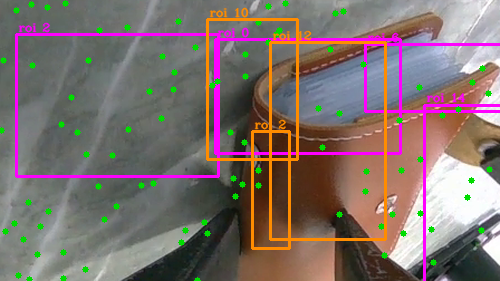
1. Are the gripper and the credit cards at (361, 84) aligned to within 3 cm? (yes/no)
No
